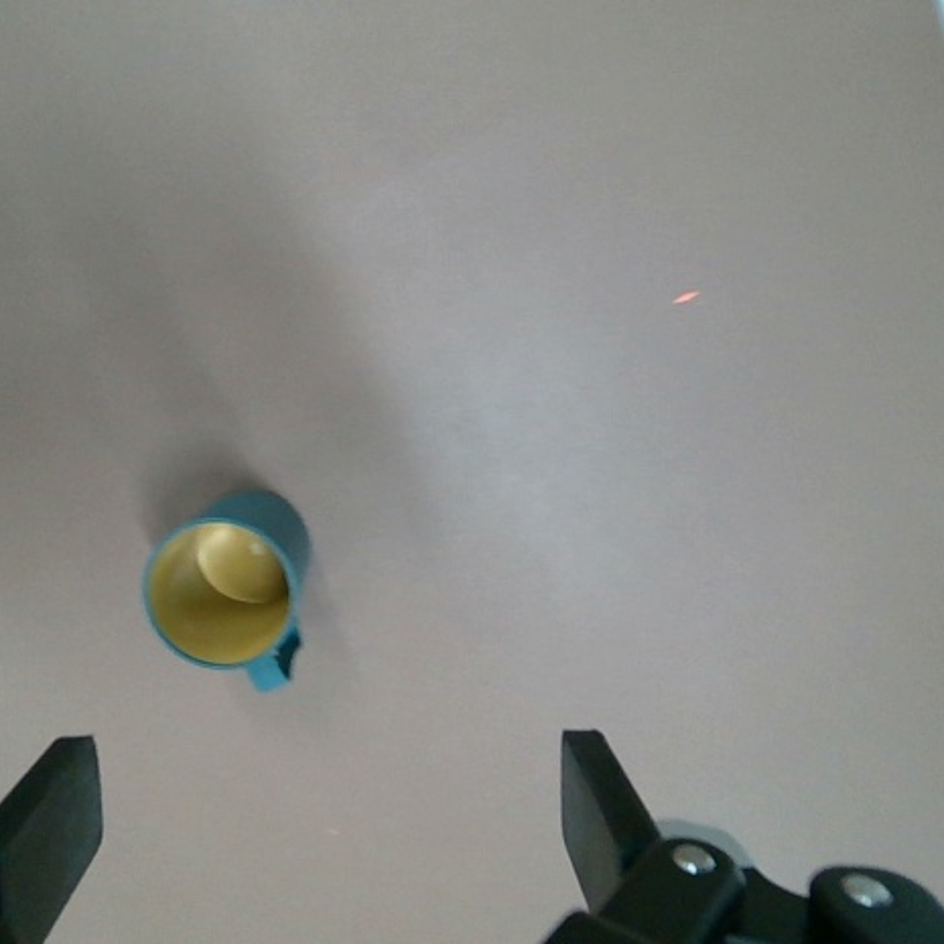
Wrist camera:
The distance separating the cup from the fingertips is 331 mm.
